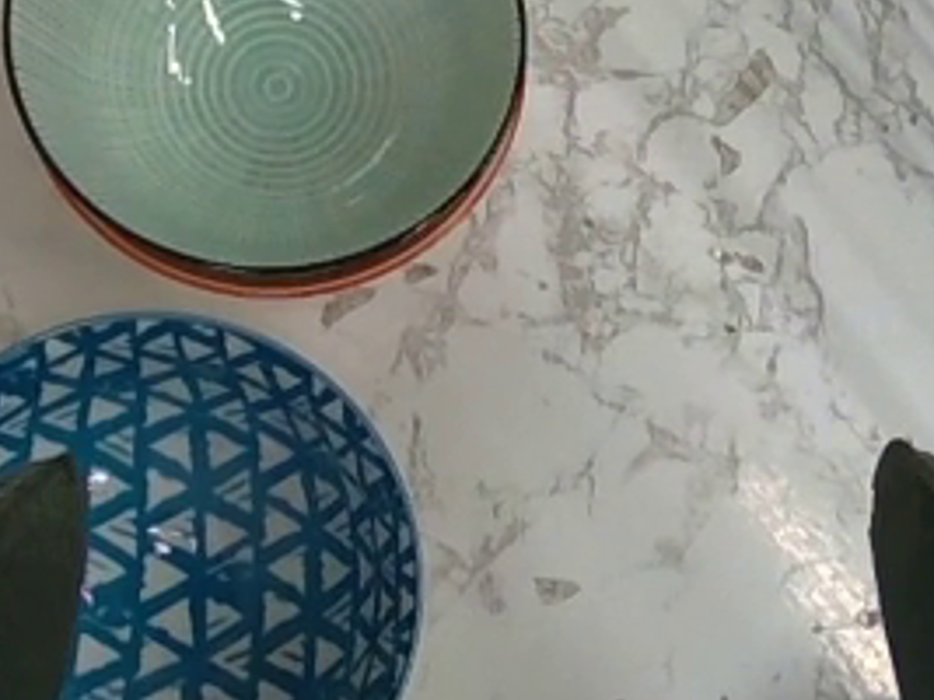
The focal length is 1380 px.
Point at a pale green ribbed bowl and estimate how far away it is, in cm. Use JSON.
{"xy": [264, 1], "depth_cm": 34.4}
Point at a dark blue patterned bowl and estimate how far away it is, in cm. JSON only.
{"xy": [253, 561], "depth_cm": 33.4}
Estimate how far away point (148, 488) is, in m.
0.334
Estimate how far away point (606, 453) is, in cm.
35.9
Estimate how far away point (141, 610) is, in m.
0.331
